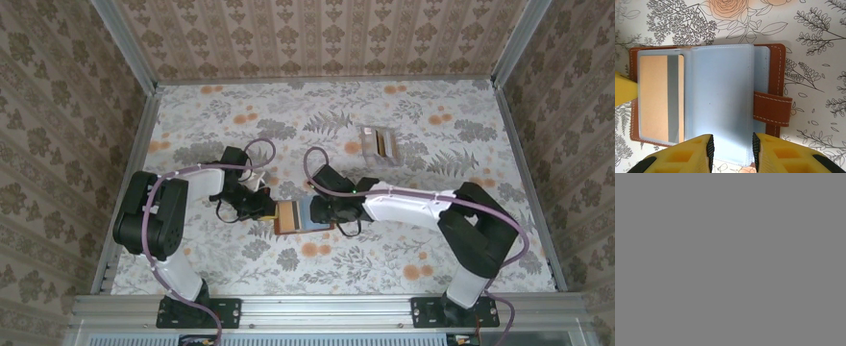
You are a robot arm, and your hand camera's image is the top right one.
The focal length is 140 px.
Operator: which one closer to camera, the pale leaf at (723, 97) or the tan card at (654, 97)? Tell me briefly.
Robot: Should be the pale leaf.
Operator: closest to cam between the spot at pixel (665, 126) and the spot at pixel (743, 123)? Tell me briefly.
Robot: Closer: the spot at pixel (743, 123)
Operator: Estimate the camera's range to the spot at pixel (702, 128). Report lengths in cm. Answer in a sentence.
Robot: I'd say 13 cm.
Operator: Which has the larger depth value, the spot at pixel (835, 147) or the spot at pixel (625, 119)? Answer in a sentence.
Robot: The spot at pixel (625, 119) is further away.
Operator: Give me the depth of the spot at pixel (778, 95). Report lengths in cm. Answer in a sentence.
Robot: Its depth is about 11 cm.
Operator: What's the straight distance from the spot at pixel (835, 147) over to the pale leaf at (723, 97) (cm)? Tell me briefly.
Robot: 9 cm or so.
